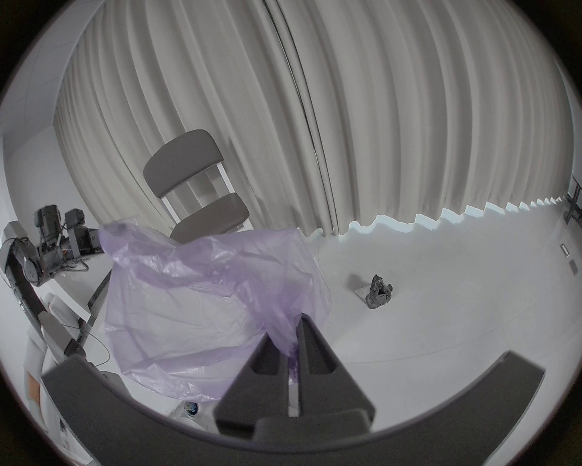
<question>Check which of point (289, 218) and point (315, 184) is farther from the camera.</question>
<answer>point (289, 218)</answer>
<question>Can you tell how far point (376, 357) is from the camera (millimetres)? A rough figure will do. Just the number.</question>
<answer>406</answer>
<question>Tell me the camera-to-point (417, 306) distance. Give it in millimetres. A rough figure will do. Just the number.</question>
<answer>475</answer>
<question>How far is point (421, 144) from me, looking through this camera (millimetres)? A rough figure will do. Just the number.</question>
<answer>510</answer>
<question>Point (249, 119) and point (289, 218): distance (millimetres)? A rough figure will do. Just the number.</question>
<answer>611</answer>
